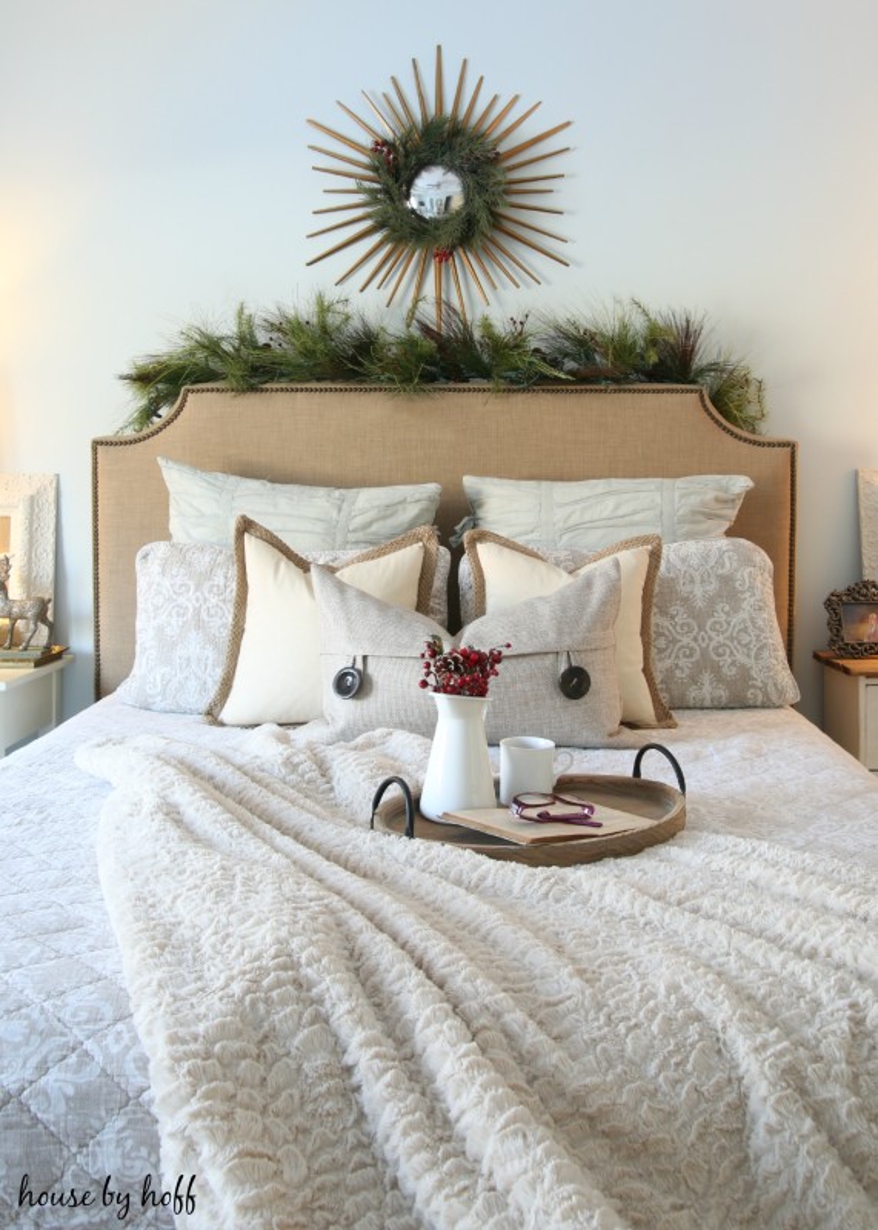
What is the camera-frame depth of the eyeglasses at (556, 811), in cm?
146.0
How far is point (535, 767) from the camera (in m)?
1.56
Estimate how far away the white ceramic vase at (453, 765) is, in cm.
151.7
